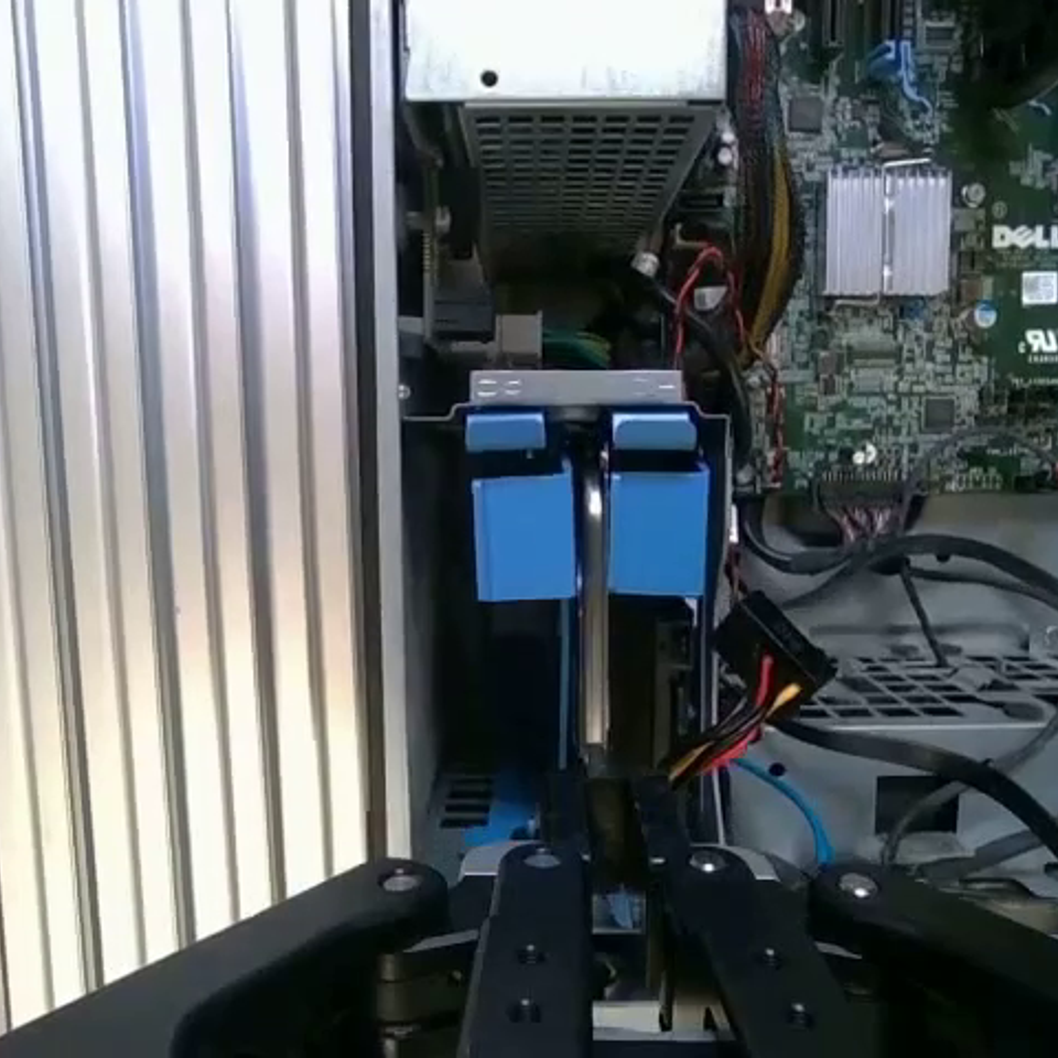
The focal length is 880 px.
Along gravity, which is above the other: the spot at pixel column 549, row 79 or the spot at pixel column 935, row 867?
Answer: The spot at pixel column 549, row 79
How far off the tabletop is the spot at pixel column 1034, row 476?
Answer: 0.022 m
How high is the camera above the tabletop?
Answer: 0.336 m
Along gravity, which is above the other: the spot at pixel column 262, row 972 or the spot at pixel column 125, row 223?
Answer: The spot at pixel column 262, row 972
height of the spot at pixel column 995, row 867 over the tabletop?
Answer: 0.098 m
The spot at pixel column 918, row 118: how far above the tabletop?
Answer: 0.018 m
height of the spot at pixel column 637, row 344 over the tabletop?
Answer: 0.033 m
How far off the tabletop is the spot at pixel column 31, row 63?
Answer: 0.000 m
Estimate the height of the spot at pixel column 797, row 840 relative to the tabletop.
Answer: 0.095 m
